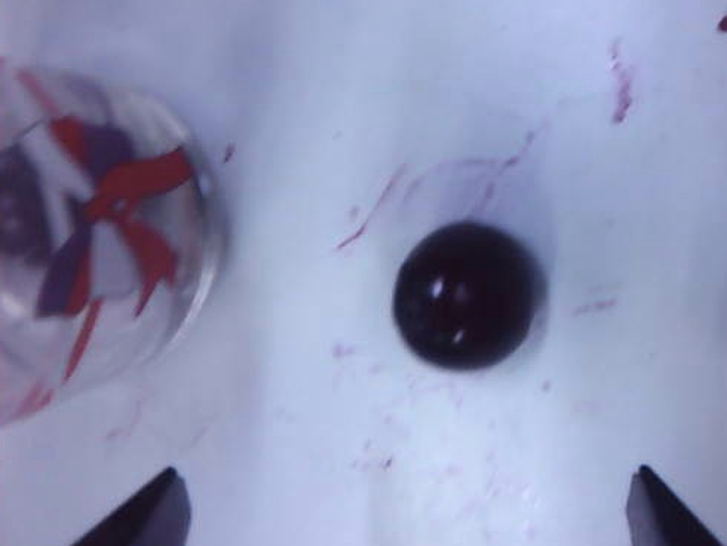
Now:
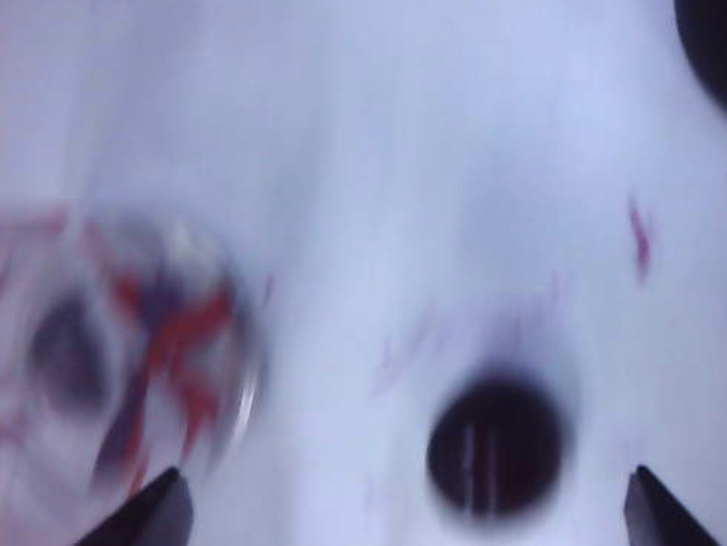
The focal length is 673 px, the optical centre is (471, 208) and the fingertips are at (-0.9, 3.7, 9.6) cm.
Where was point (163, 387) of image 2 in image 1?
[112, 243]
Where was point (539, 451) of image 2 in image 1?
[511, 297]
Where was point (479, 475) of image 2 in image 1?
[448, 320]
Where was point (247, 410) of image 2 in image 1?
[207, 283]
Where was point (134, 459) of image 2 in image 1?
[79, 315]
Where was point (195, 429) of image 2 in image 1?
[150, 292]
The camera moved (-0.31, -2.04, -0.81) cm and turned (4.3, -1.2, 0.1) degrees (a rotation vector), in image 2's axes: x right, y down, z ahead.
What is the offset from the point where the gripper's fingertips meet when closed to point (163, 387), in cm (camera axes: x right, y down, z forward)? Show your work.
In image 1: (112, 243)
Lens distortion: small
Corrected for the turn = (112, 243) rotated by (-4.3, 1.2, -0.1) degrees = (128, 294)
Shift in y = 294 - 387 = -93 px
Pixels from centre = 294 - 208 = 86 px
Depth = (focal length * move down - pixels from centre * move ahead) / shift = (673 * (-2.04) - 86 * (-0.81)) / (-93) = (-1372.92 - (-69.66)) / (-93) = -1303.26 / (-93) = 14.0 cm
Right of the camera = (x - centre x) * depth / focal length = (163 - 471) * 14.0 / 673 = -6.4 cm
Down from the camera = (y - centre y) * depth / focal length = (387 - 208) * 14.0 / 673 = 3.7 cm
From the fingertips = (right, down, depth) - fingertips = (-6.4, 3.7, 14.0) - (-0.9, 3.7, 9.6) = (-5.5, 0.0, 4.4) cm
Between the fingers? no
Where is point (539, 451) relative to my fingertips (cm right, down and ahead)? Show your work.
In image 1: (511, 297)
Lens distortion: small
Corrected for the turn = (511, 297) rotated by (-4.3, 1.2, -0.1) degrees = (526, 349)
Shift in y = 349 - 451 = -102 px
Pixels from centre = 349 - 208 = 141 px
Depth = (focal length * move down - pixels from centre * move ahead) / shift = (673 * (-2.04) - 141 * (-0.81)) / (-102) = (-1372.92 - (-114.21)) / (-102) = -1258.71 / (-102) = 12.3 cm
Right of the camera = (x - centre x) * depth / focal length = (539 - 471) * 12.3 / 673 = 1.2 cm
Down from the camera = (y - centre y) * depth / focal length = (451 - 208) * 12.3 / 673 = 4.4 cm
From the fingertips = (right, down, depth) - fingertips = (1.2, 4.4, 12.3) - (-0.9, 3.7, 9.6) = (2.1, 0.7, 2.7) cm
Between the fingers? no
